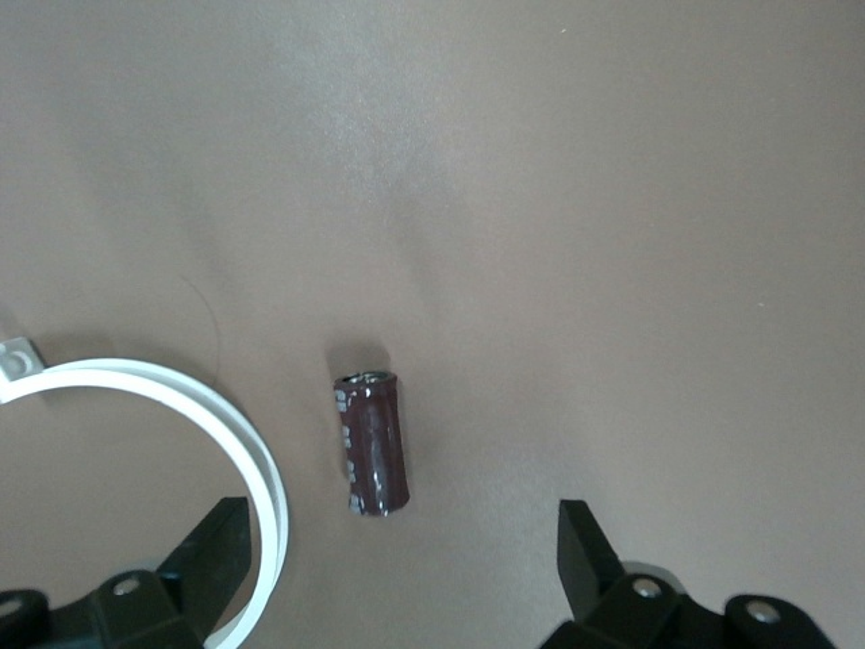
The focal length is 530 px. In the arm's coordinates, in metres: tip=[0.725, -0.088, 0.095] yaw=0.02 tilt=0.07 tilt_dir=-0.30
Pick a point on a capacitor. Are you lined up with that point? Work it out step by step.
Capacitor: at (372, 445)
Spot straight below the gripper: (403, 446)
Error right in the image ≈ -0.014 m
Error up in the image ≈ 0.003 m
Image right, in the arm's axes = (cos(yaw), sin(yaw)) = (cos(0.02), sin(0.02)) = (1.000, 0.020)
Image up, in the arm's axes = (-sin(yaw), cos(yaw)) = (-0.020, 1.000)
Move = error right × image right + error up × image up = -0.014 × (1.000, 0.020) + 0.003 × (-0.020, 1.000) = (-0.014, 0.003) m
New position = tip + move = (0.725, -0.088) + (-0.014, 0.003) = (0.711, -0.085) m
Distance to move = √((-0.014)² + 0.003²) = 0.014 m
Lined up (within 0.02 m)? 0.014 < 0.02, so yes
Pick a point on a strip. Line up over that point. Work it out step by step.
Strip: at (203, 419)
Spot straight below the gripper: (403, 446)
Error right in the image ≈ -0.089 m
Error up in the image ≈ 0.017 m
Image right, in the arm's axes = (cos(yaw), sin(yaw)) = (cos(0.02), sin(0.02)) = (1.000, 0.020)
Image up, in the arm's axes = (-sin(yaw), cos(yaw)) = (-0.020, 1.000)
Move = error right × image right + error up × image up = -0.089 × (1.000, 0.020) + 0.017 × (-0.020, 1.000) = (-0.089, 0.015) m
New position = tip + move = (0.725, -0.088) + (-0.089, 0.015) = (0.636, -0.073) m
Distance to move = √((-0.089)² + 0.015²) = 0.090 m
Lined up before the move (within 0.02 m)? 0.090 ≥ 0.02, so no
